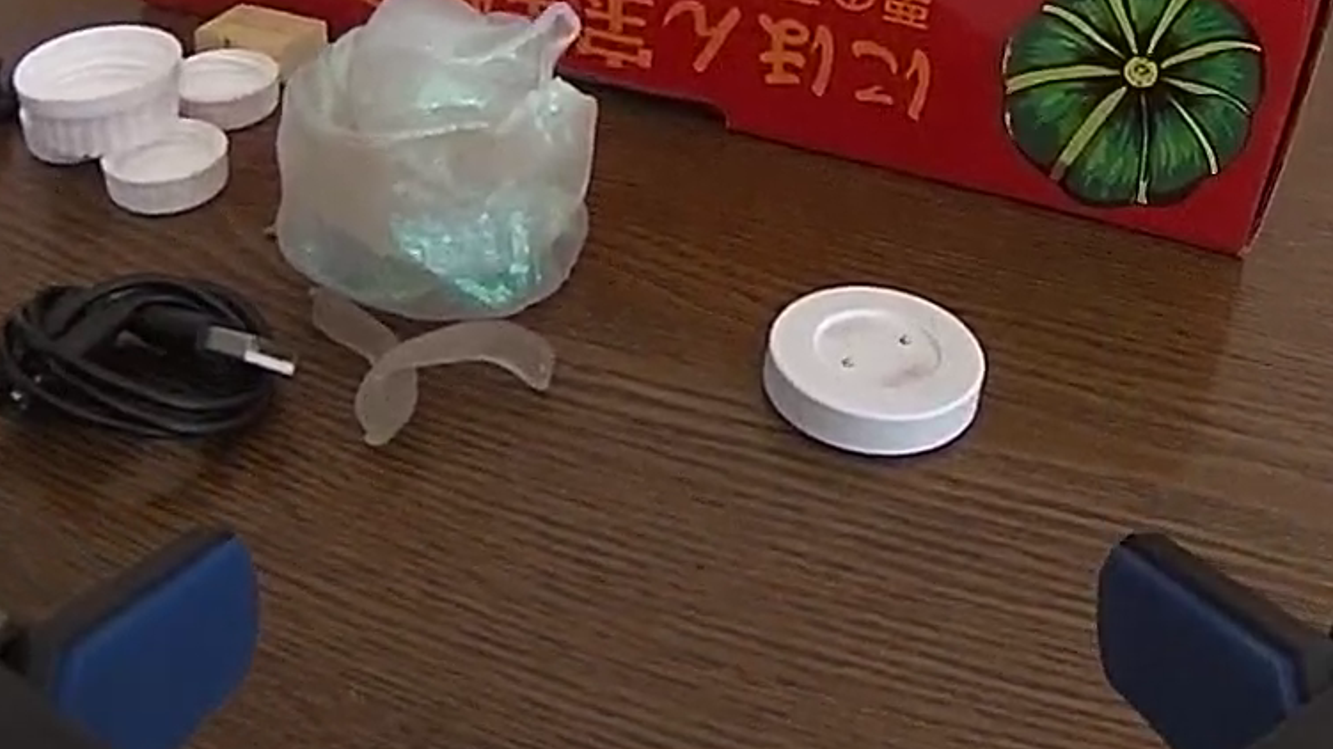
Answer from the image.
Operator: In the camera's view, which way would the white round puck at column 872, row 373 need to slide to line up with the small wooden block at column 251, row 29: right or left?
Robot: left
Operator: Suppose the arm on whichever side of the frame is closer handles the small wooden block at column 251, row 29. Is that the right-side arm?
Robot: no
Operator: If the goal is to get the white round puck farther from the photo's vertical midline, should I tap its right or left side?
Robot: left
